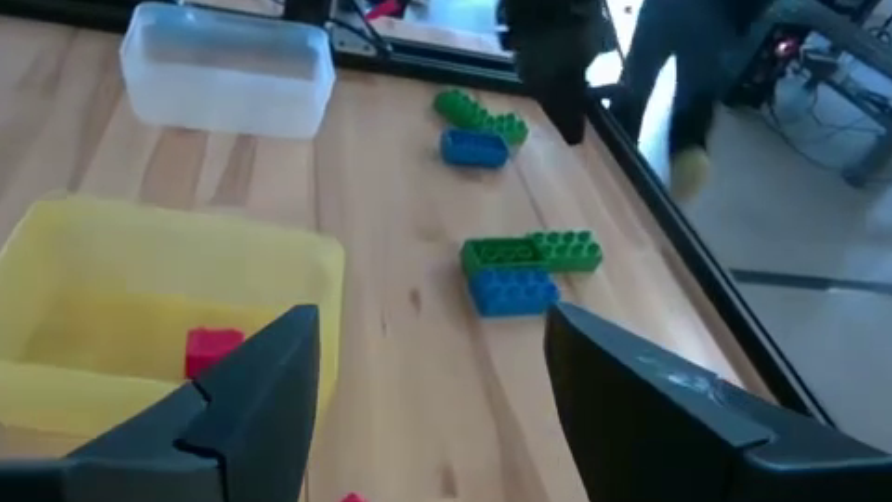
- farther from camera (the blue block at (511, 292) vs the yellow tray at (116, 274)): The blue block
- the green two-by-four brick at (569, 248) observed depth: 20 in
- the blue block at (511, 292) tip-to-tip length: 3 in
